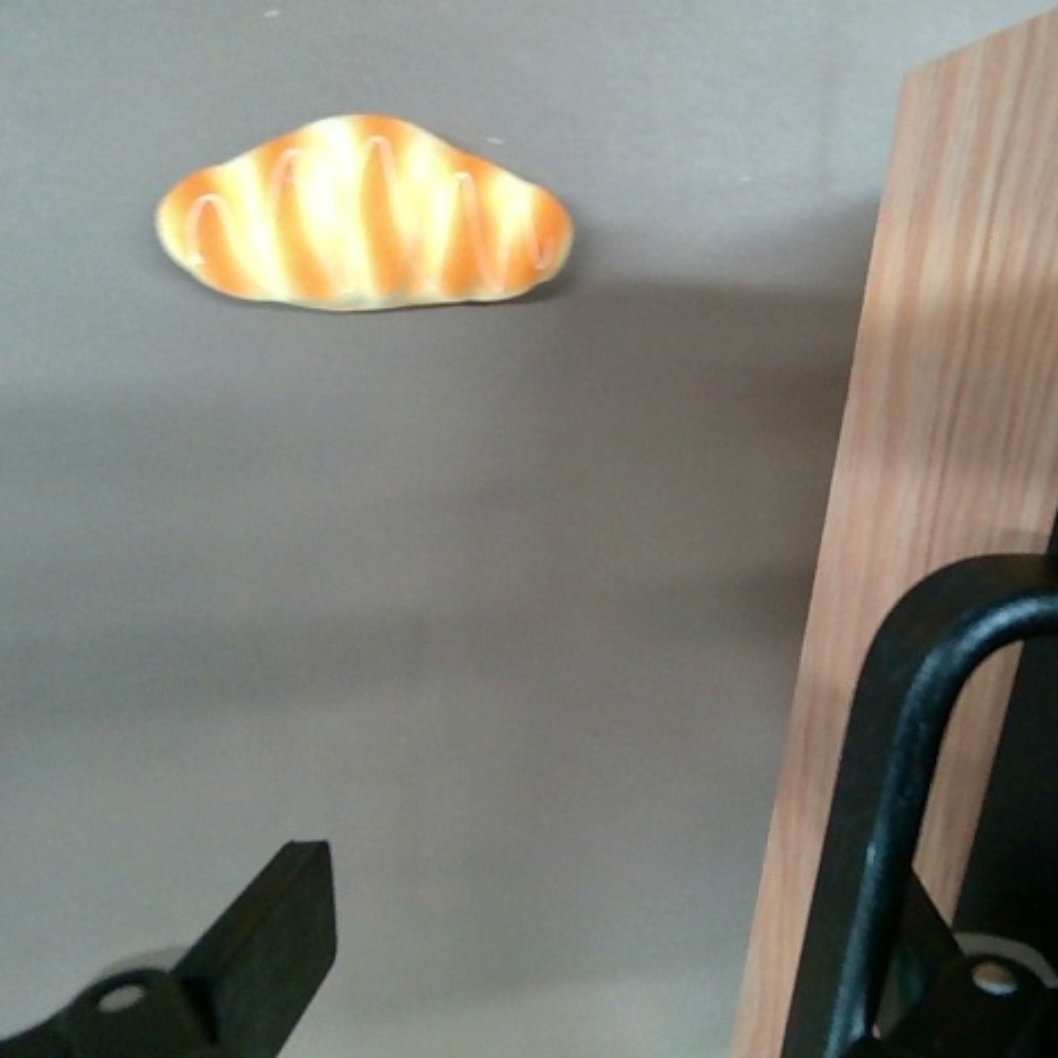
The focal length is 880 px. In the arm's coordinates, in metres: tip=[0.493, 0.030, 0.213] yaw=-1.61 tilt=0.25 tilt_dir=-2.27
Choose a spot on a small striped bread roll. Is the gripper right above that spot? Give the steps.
Small striped bread roll: pixel (354, 212)
Going straight down, the gripper lands at: (514, 503)
Error right in the picture ≈ -0.047 m
Error up in the picture ≈ 0.111 m
Picture right, in the arm's axes = (cos(yaw), sin(yaw)) = (cos(-1.61), sin(-1.61)) = (-0.039, -0.999)
Picture up, in the arm's axes = (-sin(yaw), cos(yaw)) = (0.999, -0.039)
Move = error right * picture right + error up * picture up = -0.047 * (-0.039, -0.999) + 0.111 * (0.999, -0.039) = (0.113, 0.043) m
Target = tip + move = (0.493, 0.030) + (0.113, 0.043) = (0.606, 0.073) m
Distance to move = sqrt(0.113^2 + 0.043^2) = 0.121 m
Lined up (within 0.02 m)? 0.121 >= 0.02, so no
